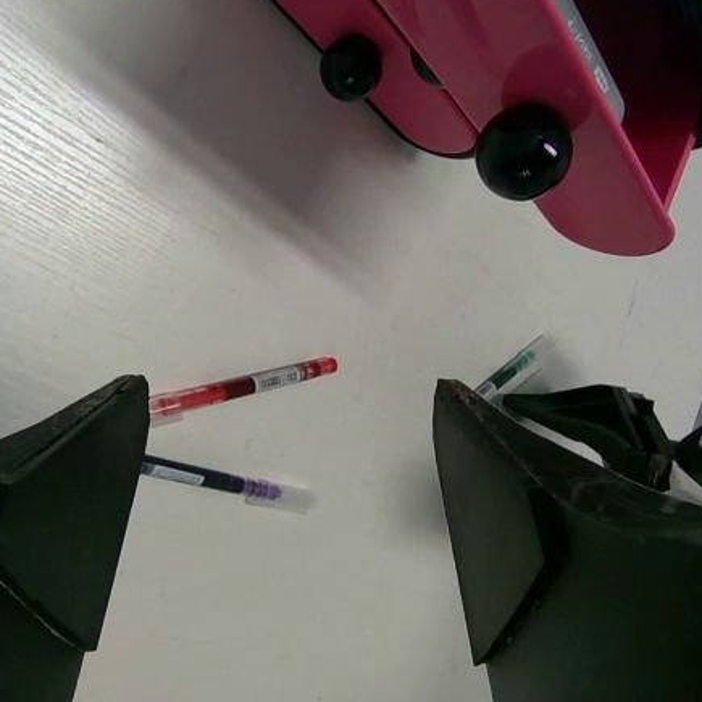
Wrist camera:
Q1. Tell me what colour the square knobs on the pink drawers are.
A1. The knobs are round rather than square, and they are black.

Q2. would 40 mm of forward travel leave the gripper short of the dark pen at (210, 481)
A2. yes

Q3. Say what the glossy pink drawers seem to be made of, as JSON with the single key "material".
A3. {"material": "plastic"}

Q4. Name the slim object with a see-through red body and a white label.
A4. a red pen

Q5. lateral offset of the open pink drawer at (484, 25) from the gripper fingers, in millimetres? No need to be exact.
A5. right 55

